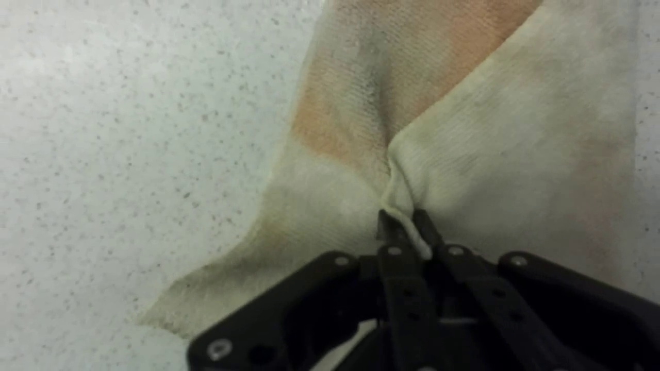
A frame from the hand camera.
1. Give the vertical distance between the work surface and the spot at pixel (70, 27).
Approximately 0.0 inches.
